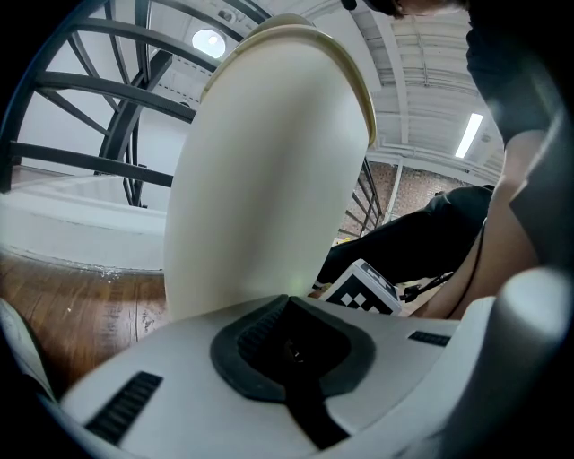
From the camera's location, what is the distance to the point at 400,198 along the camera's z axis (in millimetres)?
3389

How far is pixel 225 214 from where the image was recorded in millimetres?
84

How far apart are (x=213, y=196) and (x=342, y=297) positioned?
14.7 centimetres

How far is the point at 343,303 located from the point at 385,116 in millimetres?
4409

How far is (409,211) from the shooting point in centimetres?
322.1

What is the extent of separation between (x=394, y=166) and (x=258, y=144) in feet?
17.100

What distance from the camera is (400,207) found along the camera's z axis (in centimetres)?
338.0

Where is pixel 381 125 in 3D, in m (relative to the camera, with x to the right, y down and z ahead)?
(2.565, -2.814, 2.720)

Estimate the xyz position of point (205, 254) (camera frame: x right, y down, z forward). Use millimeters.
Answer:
(-60, 20, 90)

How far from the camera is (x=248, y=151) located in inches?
3.08

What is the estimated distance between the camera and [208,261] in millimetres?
90

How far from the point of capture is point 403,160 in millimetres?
3265

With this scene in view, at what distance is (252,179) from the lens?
0.266 ft

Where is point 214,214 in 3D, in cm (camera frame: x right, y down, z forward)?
(-5.0, -0.9, 8.5)

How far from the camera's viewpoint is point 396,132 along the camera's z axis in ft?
8.801

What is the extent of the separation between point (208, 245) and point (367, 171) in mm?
1888

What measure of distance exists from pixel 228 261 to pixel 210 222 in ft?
0.098
